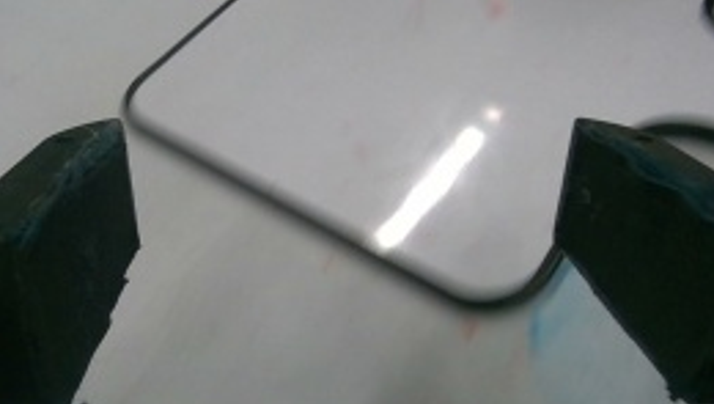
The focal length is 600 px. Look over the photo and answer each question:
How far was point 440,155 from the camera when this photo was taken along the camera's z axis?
0.585ft

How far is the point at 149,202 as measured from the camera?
18.5 cm

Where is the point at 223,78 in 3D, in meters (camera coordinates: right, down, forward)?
(-0.049, -0.045, 0.212)

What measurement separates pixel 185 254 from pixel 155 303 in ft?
0.055

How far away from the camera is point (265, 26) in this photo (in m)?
0.228

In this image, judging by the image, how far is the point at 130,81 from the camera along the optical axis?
0.730 feet

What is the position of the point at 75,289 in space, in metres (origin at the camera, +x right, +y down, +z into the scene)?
(-0.039, 0.012, 0.080)

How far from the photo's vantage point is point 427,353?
0.481ft

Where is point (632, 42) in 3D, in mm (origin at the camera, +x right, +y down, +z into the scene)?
(88, -51, 196)

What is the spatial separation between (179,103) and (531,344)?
14.0cm

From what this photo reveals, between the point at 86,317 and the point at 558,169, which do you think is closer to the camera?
the point at 86,317

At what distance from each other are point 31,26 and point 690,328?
275mm

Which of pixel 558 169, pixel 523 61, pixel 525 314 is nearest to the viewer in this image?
pixel 525 314

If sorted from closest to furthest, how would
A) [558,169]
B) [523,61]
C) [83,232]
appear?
[83,232], [558,169], [523,61]

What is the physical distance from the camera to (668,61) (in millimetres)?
189

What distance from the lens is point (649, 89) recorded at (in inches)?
7.23

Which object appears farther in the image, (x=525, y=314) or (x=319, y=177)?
(x=319, y=177)

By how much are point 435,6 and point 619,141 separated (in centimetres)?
14.1

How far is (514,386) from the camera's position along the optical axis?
0.140m

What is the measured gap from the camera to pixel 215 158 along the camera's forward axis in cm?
18.9

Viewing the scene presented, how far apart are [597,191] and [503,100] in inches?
3.77

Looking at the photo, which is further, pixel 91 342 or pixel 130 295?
pixel 130 295
